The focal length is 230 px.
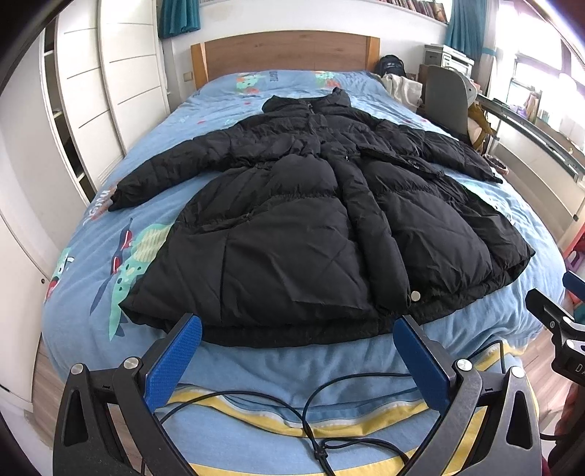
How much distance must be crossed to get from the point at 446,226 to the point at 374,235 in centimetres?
11.5

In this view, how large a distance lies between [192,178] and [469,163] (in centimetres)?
72.0

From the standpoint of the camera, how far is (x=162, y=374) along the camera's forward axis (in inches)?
2.50

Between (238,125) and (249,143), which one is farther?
(238,125)

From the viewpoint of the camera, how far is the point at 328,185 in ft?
1.028

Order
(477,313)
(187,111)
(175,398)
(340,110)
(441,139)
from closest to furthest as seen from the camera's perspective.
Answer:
(175,398), (477,313), (441,139), (340,110), (187,111)

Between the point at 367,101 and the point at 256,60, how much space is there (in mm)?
1059

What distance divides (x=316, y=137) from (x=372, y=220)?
290 mm

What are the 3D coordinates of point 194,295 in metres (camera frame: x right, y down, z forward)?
(-0.104, 0.047, 0.207)

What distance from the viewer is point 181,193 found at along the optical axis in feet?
1.374

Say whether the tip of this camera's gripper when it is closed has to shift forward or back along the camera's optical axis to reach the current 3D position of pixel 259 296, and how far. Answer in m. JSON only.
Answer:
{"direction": "forward", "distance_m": 0.074}

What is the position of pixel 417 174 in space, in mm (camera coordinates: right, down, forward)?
(224, -139, 358)

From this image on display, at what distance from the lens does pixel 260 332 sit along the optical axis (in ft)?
0.721

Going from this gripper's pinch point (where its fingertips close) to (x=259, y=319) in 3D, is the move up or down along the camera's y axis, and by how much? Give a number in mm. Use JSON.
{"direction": "down", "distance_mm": 33}

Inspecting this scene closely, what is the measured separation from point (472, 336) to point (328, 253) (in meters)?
0.248

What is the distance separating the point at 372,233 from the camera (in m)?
0.251

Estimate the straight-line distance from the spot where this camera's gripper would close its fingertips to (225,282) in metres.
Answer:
0.114

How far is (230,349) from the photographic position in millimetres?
234

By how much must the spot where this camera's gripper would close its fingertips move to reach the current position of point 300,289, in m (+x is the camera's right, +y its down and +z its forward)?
(0.003, 0.003, 0.078)

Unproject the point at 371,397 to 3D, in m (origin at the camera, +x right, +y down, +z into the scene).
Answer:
(0.083, 0.166, 0.201)

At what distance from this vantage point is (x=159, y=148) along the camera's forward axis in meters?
0.626

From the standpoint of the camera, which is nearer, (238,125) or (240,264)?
(240,264)

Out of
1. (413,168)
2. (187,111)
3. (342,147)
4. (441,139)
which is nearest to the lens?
(413,168)

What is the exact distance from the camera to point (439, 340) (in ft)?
0.765

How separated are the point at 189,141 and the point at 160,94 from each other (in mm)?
1394

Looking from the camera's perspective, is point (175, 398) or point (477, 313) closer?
point (175, 398)

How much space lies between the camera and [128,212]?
0.403 m
